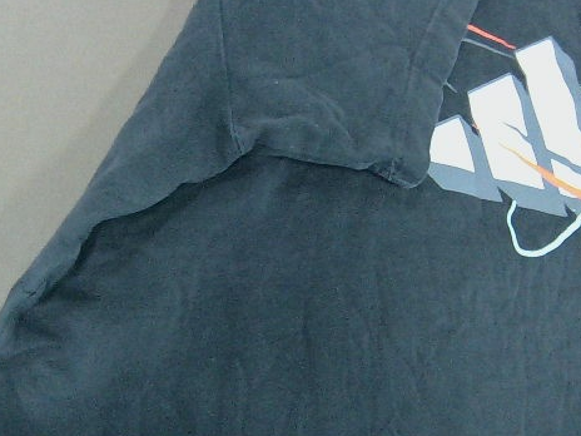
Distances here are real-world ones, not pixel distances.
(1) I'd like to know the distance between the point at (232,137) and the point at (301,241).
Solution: ~0.065 m
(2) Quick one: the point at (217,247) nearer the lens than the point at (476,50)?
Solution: yes
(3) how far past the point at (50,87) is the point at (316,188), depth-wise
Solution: ~0.041 m
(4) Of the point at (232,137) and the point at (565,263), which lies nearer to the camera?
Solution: the point at (232,137)
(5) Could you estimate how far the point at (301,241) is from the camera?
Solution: ~0.292 m
